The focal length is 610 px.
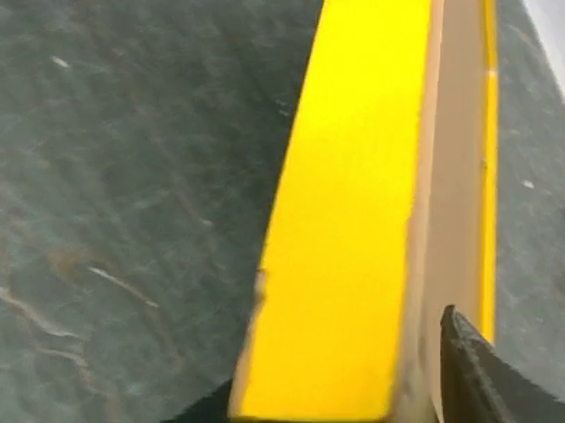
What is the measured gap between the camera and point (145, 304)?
0.30m

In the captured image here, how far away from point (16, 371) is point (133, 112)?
0.473 ft

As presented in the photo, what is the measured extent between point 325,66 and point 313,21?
0.35 meters

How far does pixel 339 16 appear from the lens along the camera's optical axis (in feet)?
0.43

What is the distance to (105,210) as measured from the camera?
0.31 m

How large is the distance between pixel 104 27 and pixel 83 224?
0.12 metres

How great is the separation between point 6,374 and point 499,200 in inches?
15.44

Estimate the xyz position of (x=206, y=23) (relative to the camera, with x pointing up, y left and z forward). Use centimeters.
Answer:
(11.5, 4.4, 39.5)

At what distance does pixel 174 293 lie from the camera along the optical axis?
0.31 m

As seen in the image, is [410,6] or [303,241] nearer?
[303,241]

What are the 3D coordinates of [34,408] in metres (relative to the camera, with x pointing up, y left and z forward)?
(-0.080, 0.098, 0.257)

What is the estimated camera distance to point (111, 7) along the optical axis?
1.181 feet

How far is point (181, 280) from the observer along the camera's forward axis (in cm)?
31.4

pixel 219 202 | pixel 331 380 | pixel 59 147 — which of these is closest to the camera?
pixel 331 380

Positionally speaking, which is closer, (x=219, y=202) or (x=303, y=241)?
(x=303, y=241)

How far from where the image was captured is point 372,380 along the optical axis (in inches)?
3.15

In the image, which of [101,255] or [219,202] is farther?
[219,202]

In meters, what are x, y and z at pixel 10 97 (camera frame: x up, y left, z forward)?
(0.052, 0.122, 0.308)

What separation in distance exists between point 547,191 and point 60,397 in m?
0.47

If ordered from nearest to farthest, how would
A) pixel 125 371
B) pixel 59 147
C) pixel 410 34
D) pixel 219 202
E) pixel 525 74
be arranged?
1. pixel 410 34
2. pixel 125 371
3. pixel 59 147
4. pixel 219 202
5. pixel 525 74

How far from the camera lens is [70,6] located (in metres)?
0.35

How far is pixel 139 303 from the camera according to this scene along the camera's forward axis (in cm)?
29.8

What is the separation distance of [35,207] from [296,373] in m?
0.24
